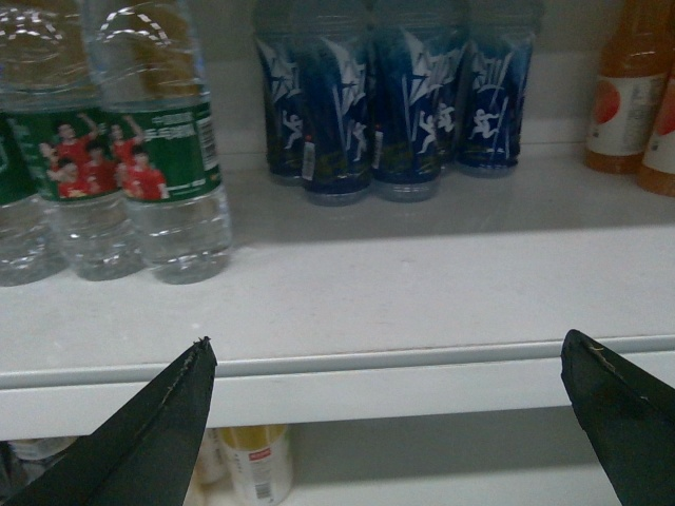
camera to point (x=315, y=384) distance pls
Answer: 9.0 inches
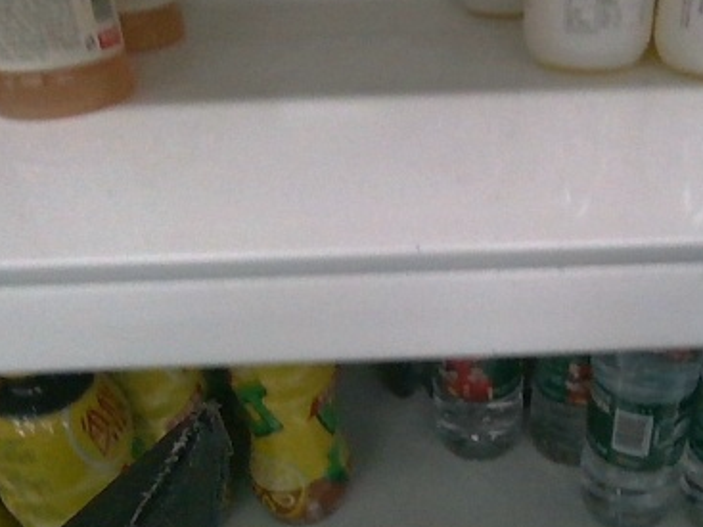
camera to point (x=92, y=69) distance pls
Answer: 14.4 inches
